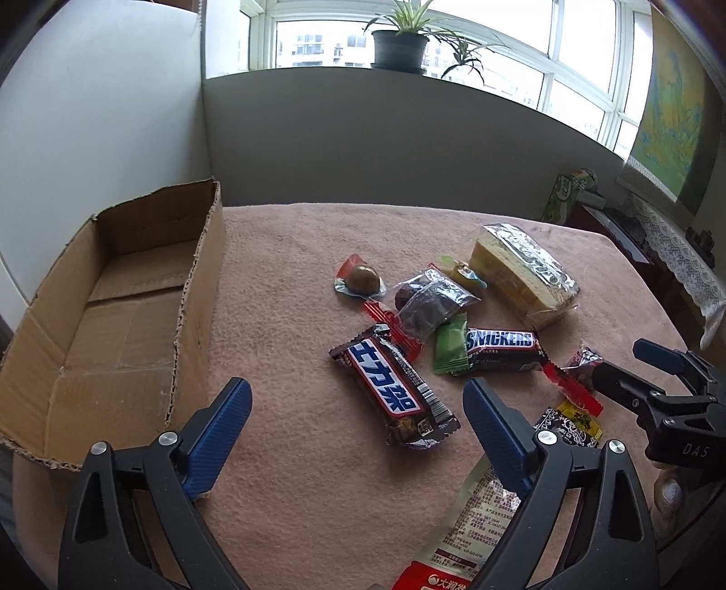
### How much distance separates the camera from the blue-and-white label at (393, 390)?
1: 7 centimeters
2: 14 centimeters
2

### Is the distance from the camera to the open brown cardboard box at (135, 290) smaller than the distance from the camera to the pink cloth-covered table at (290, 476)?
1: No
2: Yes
1

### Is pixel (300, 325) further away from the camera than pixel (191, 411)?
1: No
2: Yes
2

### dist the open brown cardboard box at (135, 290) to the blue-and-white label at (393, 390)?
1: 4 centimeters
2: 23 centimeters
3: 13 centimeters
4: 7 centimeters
2

